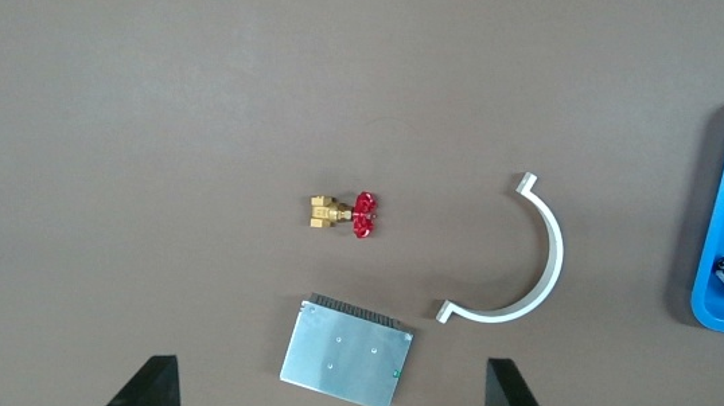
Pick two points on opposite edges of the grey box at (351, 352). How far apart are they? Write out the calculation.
Real size ≈ 12.9 cm
Edges: (292, 334), (401, 368)
Size in pixels = √((401 − 292)² + (368 − 334)²) = 114 px
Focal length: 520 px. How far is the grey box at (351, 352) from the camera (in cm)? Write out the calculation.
Depth = focal length × real size ÷ size in pixels = 520 × 12.9 ÷ 114 = 58.8 cm
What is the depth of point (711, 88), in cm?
59.1
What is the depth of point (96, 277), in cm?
62.9
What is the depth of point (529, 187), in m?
0.581
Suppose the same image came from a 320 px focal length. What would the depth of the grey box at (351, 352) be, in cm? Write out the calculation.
Depth = focal length × real size ÷ size in pixels = 320 × 12.9 ÷ 114 = 36.2 cm
